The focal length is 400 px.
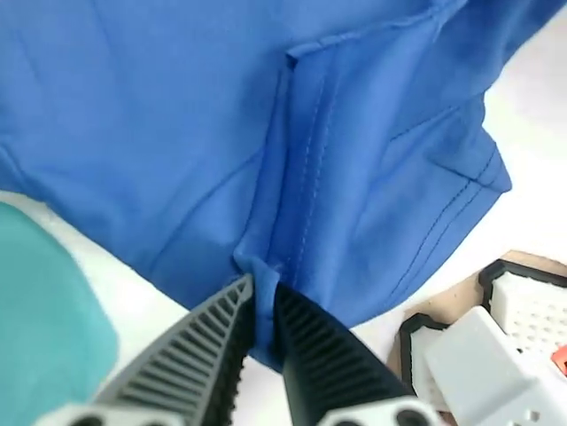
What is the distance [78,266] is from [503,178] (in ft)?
0.658

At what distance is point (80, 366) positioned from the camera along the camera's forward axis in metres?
0.197

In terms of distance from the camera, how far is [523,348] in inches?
8.58

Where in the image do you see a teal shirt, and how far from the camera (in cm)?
[44, 310], 17.9 cm

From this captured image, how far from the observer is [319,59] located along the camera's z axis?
13.7cm

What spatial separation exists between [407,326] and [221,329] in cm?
15.8

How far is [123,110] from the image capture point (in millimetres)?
148

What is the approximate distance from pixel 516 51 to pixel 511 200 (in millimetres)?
72

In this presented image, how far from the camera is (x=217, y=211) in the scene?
16.0cm

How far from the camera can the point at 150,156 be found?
155mm

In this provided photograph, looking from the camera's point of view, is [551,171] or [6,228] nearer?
[6,228]

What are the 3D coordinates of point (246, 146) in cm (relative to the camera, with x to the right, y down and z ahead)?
(-1.5, -2.6, 15.9)

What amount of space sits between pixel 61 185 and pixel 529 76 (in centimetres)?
19.2

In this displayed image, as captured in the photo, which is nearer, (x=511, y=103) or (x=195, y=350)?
(x=195, y=350)

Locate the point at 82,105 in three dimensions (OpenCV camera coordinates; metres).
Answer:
(-0.073, -0.039, 0.145)

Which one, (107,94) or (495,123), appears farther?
(495,123)

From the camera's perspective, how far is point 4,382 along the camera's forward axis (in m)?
0.175

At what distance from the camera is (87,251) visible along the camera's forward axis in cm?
18.6
